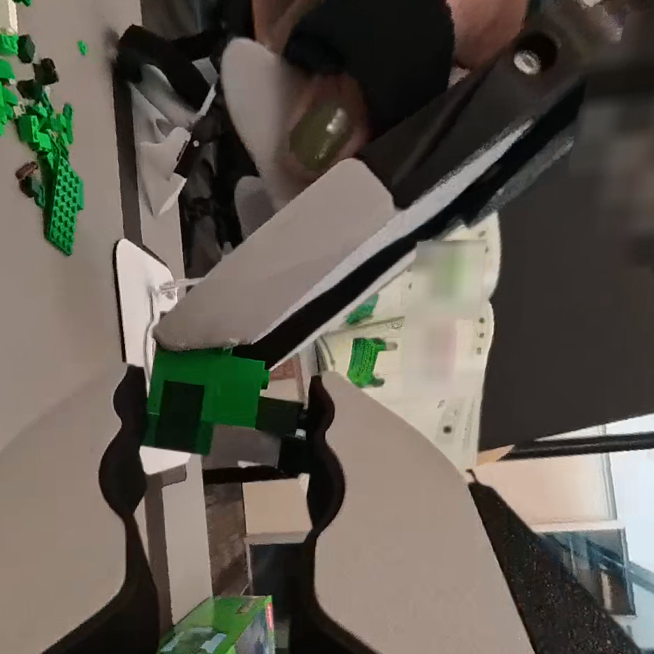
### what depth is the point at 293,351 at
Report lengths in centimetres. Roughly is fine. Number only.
19

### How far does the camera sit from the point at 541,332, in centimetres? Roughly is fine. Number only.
61

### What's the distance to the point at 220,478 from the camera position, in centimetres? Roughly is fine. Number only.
143

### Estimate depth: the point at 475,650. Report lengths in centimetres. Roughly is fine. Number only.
7

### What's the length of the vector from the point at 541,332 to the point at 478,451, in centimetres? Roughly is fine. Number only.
14

